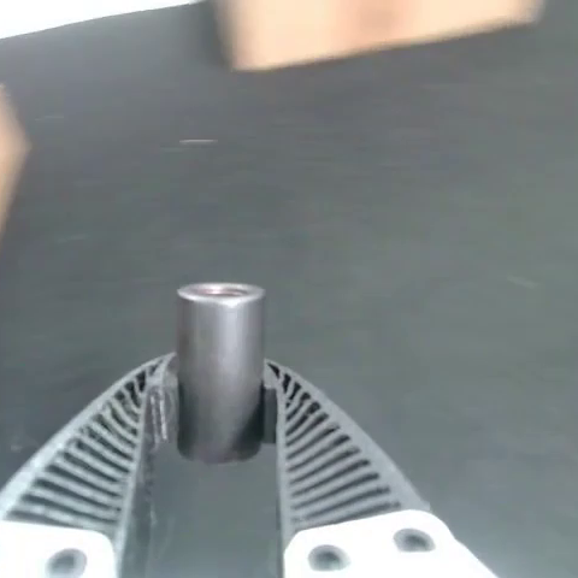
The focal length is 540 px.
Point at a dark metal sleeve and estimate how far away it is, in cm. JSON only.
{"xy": [219, 367], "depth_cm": 11.9}
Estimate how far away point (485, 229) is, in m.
0.26
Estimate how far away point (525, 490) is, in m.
0.19
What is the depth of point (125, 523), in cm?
8.4
